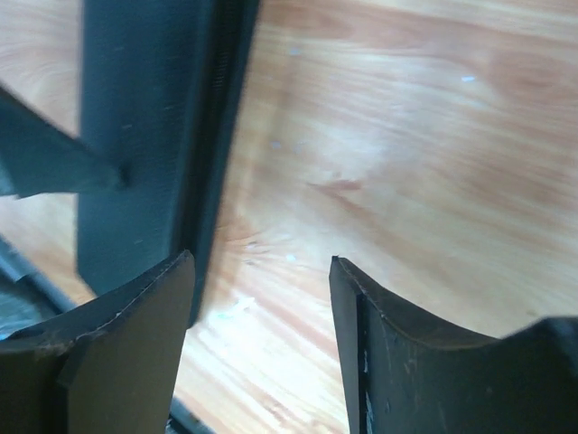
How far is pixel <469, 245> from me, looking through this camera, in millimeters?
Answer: Pixel <469, 245> sits about 142 mm away.
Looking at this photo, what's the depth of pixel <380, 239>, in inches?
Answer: 6.3 in.
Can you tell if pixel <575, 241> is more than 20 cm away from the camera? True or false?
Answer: false
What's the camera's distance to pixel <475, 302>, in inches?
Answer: It's 5.8 in away.
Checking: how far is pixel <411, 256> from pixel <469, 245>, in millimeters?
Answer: It comes to 22 mm.
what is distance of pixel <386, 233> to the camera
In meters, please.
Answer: 0.159 m.
